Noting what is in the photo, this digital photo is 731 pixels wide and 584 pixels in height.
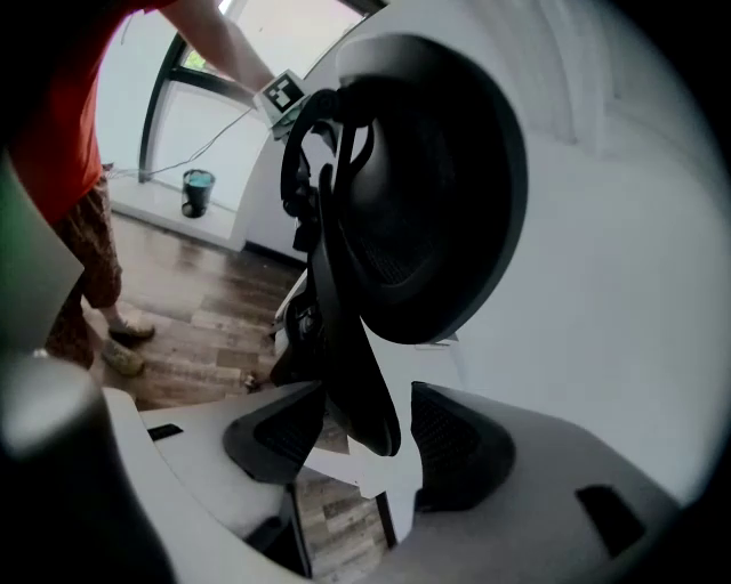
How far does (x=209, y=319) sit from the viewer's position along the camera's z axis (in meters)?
0.704
